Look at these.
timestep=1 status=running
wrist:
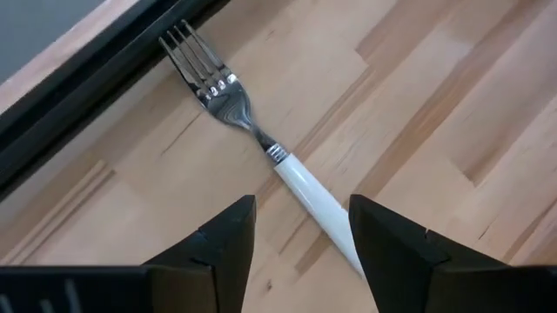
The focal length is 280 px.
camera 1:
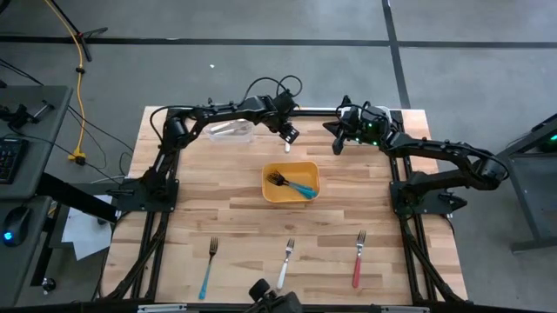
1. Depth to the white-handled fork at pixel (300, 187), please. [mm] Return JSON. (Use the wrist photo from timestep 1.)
{"value_mm": 149}
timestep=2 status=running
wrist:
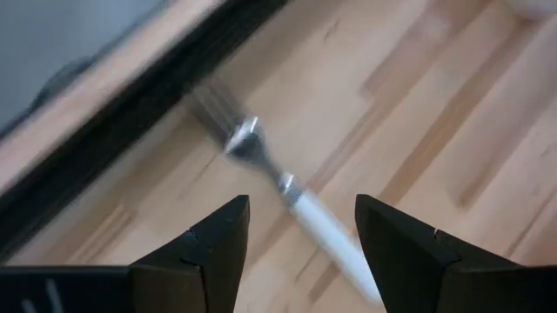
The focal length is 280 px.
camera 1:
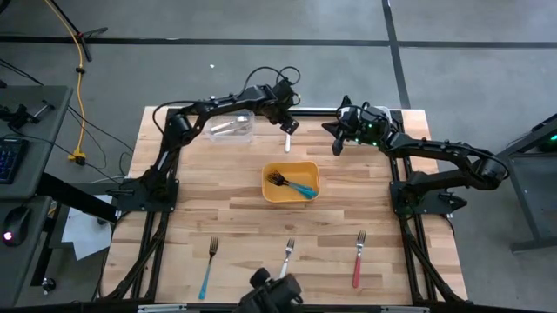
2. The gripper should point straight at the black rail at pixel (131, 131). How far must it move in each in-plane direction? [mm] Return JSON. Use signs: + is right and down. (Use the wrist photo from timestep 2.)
{"right_mm": -86, "down_mm": -20}
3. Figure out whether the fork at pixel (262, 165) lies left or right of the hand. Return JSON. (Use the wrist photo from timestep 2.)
{"value": "left"}
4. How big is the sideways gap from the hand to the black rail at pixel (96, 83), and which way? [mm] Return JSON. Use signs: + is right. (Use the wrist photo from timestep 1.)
{"right_mm": -97}
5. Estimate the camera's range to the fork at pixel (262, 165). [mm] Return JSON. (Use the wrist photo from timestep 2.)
{"value_mm": 159}
